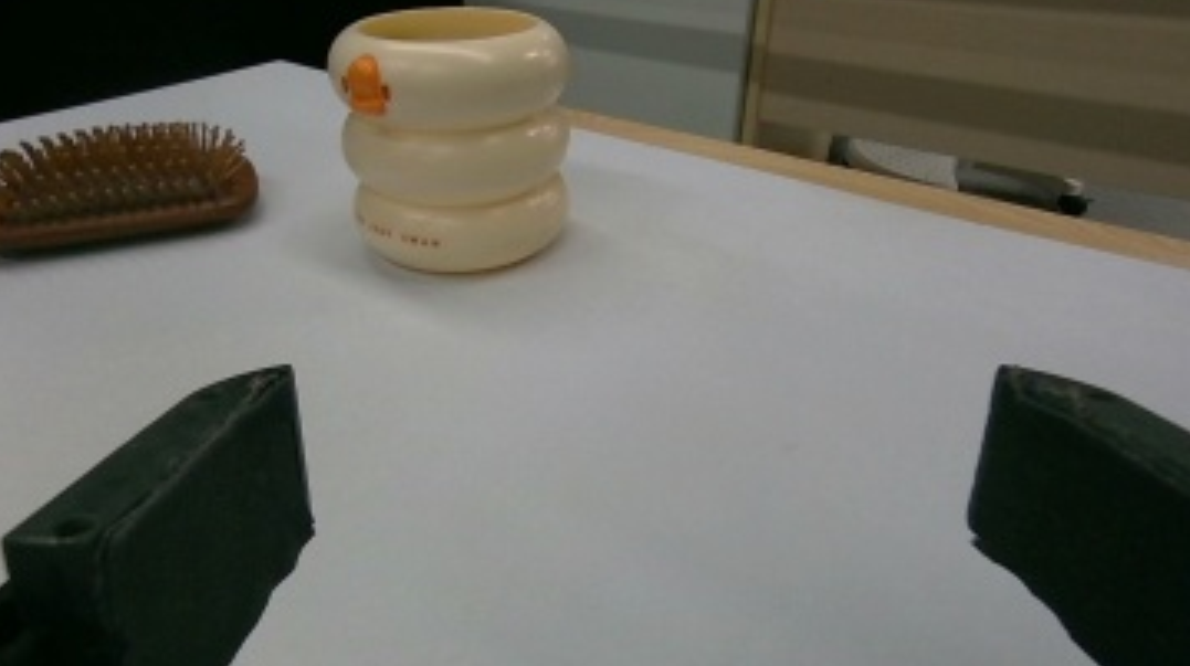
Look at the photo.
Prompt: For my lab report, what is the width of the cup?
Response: 9.8 cm

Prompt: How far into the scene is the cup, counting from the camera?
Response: 29.1 cm

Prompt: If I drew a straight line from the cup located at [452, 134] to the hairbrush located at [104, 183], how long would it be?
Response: 19.4 cm

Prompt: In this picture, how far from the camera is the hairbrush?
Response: 35.5 cm

